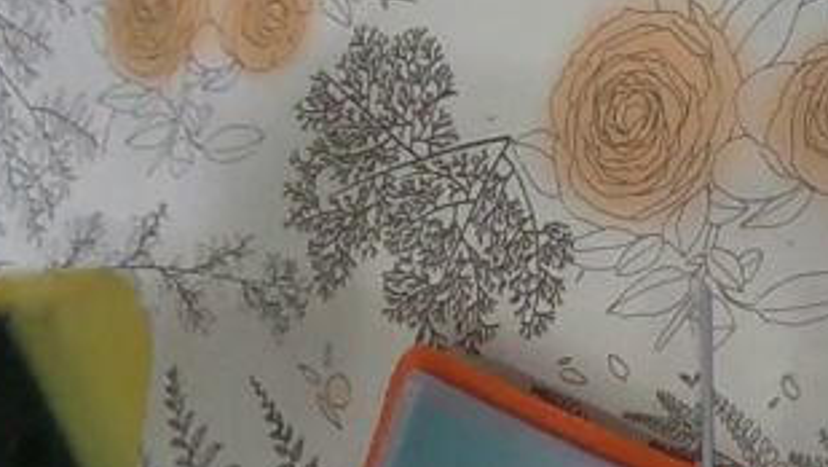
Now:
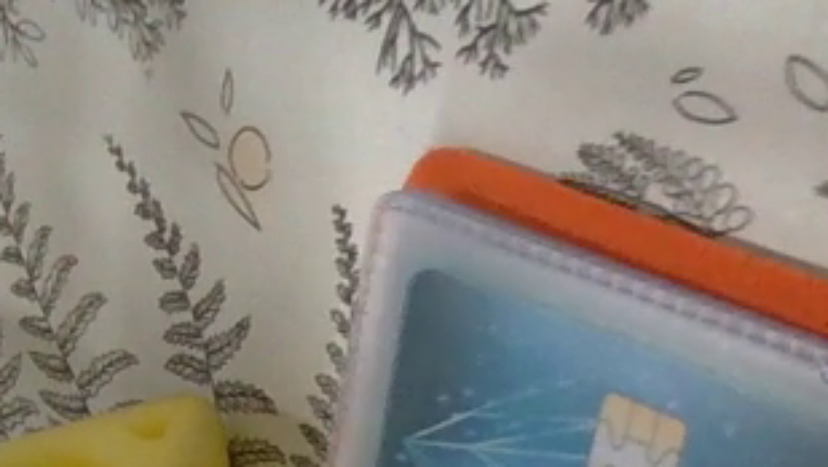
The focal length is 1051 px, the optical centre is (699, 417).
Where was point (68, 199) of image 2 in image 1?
[221, 411]
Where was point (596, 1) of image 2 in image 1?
[523, 324]
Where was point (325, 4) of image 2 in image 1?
[386, 314]
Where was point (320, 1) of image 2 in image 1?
[383, 313]
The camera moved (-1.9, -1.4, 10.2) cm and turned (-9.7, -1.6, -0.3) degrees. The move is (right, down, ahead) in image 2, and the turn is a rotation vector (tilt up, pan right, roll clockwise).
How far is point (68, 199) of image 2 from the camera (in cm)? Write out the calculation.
In image 1: (221, 411)
Lens distortion: too large to triangulate
Estimated depth ≈ 14.3 cm
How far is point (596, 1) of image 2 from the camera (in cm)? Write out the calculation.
In image 1: (523, 324)
Lens distortion: small
With the camera's turn undone = (523, 324) rotated by (9.7, 1.6, 0.3) degrees = (549, 140)
Shift in y = 140 - 1 = 139 px
Pixels from centre = 140 - 417 = -277 px
Depth = (focal length · move down - pixels from centre · move ahead) / shift = (1051 · (-1.4) - (-277) · 10.2) / 139 = (-1471.4 - (-2825.4)) / 139 = 1354 / 139 = 9.7 cm
